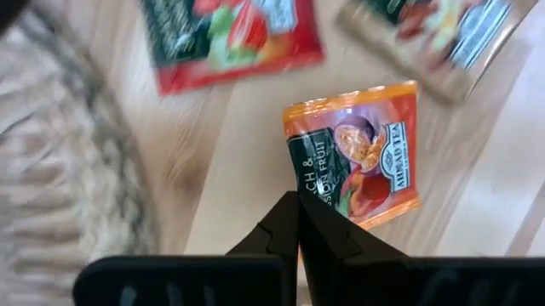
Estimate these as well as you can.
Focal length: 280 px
The orange tea sachet at 358,153 appears at a camera distance of 12.3 centimetres.
The camera depth at the surface at 358,180 is 12.5 centimetres.
The estimated depth of the surface at 212,69 from the camera is 12.3 centimetres.
distance from the orange tea sachet at 358,153 to the surface at 184,81 is roughly 8.4 centimetres
The camera depth at the surface at 418,132 is 14.4 centimetres.
